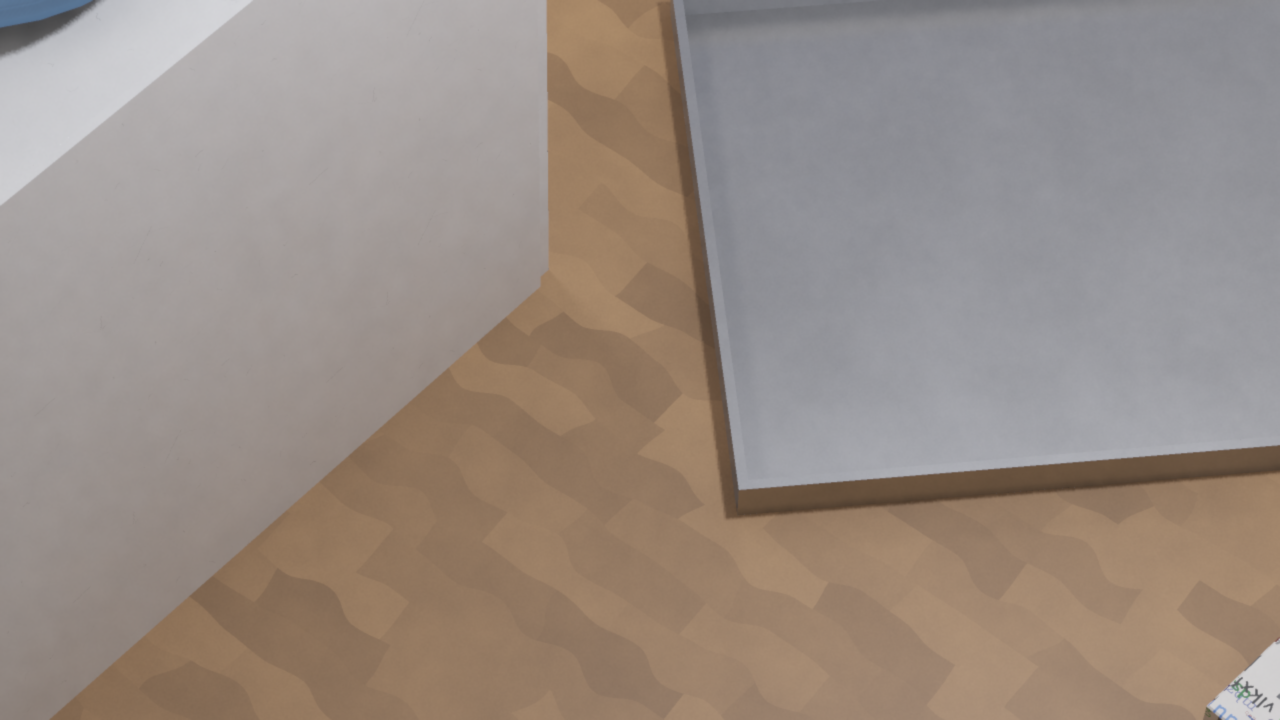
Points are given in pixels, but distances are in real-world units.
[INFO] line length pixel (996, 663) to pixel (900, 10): 0.3 meters
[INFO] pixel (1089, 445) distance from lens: 1.9 meters
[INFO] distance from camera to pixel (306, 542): 1.9 meters
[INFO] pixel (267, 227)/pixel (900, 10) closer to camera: pixel (267, 227)
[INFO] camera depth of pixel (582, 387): 1.9 meters
